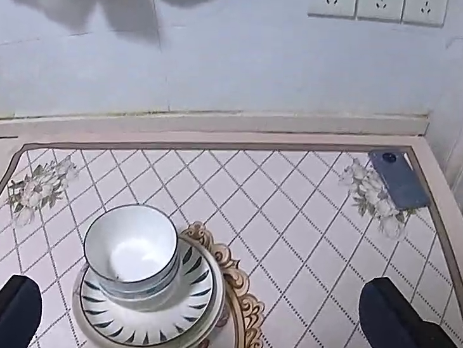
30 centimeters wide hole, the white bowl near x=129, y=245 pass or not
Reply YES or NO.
YES
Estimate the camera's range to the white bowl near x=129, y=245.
51.6 centimeters
